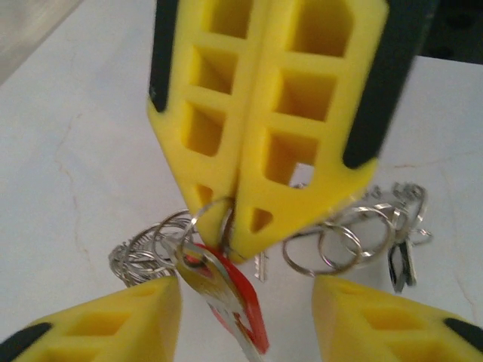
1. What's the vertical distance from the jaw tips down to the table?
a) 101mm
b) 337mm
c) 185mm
a) 101mm
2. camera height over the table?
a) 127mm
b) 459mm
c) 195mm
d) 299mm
c) 195mm
